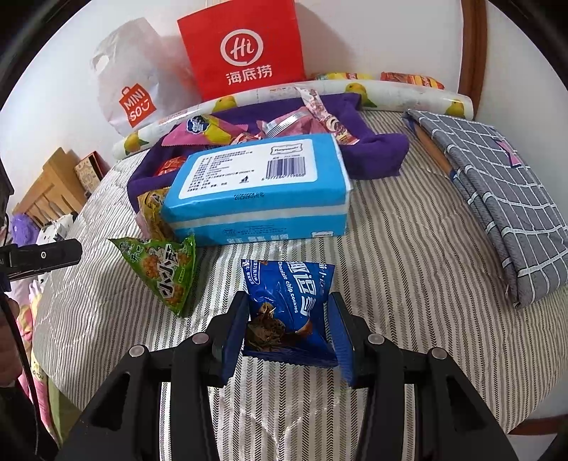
[request] Estimate the real-world distance between the surface at <248, 87> and the surface at <275, 56>.
a) 8.8cm b) 16.7cm
[reply] a
[request] Which sits further from the lens, the surface at <275, 56> or the surface at <248, 87>?
a) the surface at <248, 87> b) the surface at <275, 56>
[reply] a
[request] Using depth, how far is the surface at <137, 147> from the surface at <442, 259>?
a) 85.7cm b) 124.3cm c) 59.1cm
[reply] c
[request] How far is the surface at <442, 259> from where the picture was taken?
a) 15.8cm b) 28.9cm
[reply] a
